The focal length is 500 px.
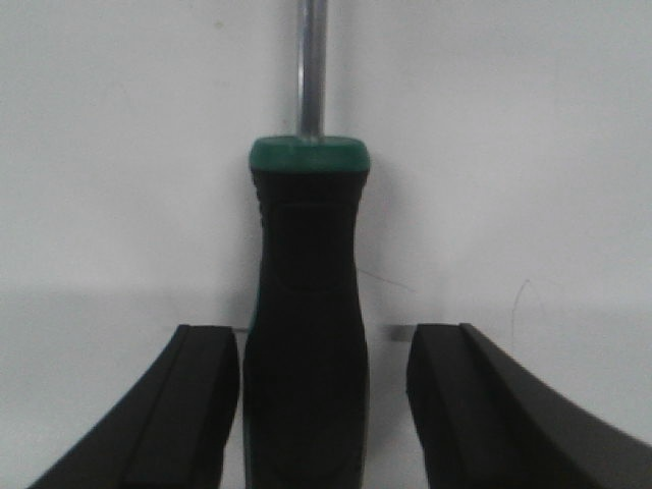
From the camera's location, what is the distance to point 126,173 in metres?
0.133

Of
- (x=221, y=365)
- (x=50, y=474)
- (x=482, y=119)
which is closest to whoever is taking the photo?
(x=50, y=474)

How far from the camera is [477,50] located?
0.124 m

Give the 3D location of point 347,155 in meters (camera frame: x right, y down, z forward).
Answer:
(0.004, -0.014, 0.097)

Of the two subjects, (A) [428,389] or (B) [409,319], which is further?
(B) [409,319]

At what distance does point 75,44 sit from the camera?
4.88 inches

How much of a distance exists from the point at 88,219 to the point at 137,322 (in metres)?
0.032

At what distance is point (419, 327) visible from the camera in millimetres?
111

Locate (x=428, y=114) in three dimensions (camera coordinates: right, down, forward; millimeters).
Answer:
(26, -29, 129)

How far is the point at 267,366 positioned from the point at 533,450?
0.170 ft

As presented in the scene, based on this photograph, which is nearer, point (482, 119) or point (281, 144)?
point (281, 144)

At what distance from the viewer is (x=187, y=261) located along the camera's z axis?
0.141m

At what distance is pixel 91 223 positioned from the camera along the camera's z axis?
137mm

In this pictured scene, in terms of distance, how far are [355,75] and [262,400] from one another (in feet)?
0.261

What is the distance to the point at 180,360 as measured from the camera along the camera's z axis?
3.69 inches

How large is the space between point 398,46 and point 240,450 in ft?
0.365

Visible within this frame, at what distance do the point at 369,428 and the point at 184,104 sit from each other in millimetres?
110

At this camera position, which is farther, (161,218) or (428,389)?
(161,218)

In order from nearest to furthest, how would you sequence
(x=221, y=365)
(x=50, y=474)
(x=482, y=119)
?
(x=50, y=474), (x=221, y=365), (x=482, y=119)

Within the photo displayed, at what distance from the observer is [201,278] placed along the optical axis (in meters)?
0.142

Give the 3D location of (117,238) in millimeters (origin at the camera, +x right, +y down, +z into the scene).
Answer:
(-57, 3, 139)

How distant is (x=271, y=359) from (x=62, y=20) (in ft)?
0.311

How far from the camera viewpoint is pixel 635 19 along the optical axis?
121 mm
